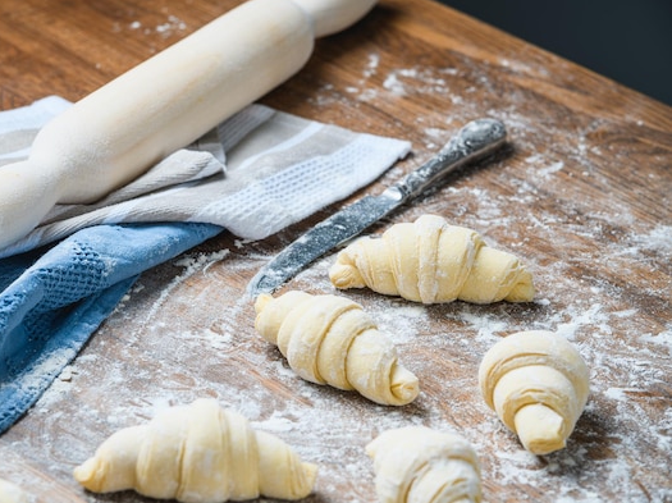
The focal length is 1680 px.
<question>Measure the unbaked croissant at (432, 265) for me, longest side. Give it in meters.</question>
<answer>0.112</answer>
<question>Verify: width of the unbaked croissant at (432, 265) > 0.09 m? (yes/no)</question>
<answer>no</answer>
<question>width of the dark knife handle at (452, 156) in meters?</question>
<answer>0.016</answer>
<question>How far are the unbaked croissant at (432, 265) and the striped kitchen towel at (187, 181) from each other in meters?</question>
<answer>0.174</answer>
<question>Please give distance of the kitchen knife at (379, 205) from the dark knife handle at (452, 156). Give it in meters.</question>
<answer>0.071</answer>
